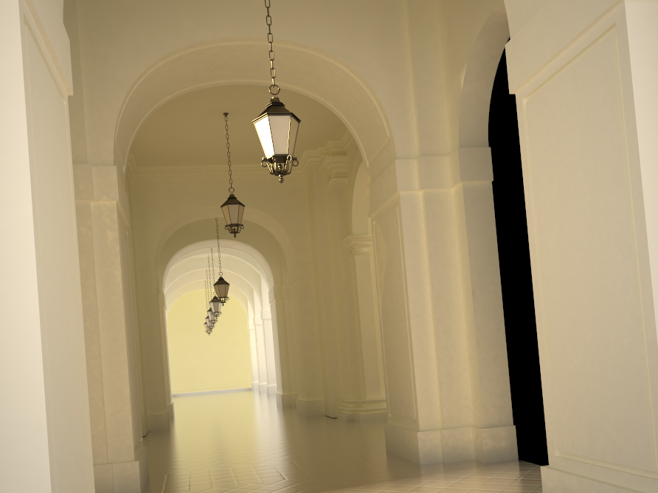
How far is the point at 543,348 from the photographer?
530cm

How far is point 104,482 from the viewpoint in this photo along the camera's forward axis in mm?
7148

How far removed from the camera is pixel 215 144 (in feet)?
50.3

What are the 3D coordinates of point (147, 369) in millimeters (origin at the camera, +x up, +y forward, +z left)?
(-3038, 15680, 4502)

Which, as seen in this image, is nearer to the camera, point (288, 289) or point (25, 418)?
point (25, 418)

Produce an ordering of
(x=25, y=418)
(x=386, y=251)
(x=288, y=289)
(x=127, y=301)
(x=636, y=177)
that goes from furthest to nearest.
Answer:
1. (x=288, y=289)
2. (x=386, y=251)
3. (x=127, y=301)
4. (x=636, y=177)
5. (x=25, y=418)

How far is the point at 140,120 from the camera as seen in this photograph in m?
9.39

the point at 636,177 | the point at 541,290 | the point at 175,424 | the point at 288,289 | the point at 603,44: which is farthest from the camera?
the point at 288,289

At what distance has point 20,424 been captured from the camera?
125 inches

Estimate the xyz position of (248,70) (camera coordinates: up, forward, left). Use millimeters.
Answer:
(2468, 9590, 1152)

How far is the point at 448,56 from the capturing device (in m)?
8.85

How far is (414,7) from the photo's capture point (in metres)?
9.13

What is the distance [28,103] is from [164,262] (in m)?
17.5

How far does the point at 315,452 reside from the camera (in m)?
9.88

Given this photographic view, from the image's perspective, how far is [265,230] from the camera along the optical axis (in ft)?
70.8

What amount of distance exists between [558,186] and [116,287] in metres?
5.14

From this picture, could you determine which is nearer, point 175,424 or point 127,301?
point 127,301

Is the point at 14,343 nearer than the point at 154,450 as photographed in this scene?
Yes

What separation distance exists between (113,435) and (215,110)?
7781 mm

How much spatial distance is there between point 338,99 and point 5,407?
747cm

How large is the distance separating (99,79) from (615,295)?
6.49m

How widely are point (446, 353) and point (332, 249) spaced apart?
7978mm

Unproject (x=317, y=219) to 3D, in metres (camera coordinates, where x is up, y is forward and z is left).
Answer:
(0.64, 16.25, 0.29)
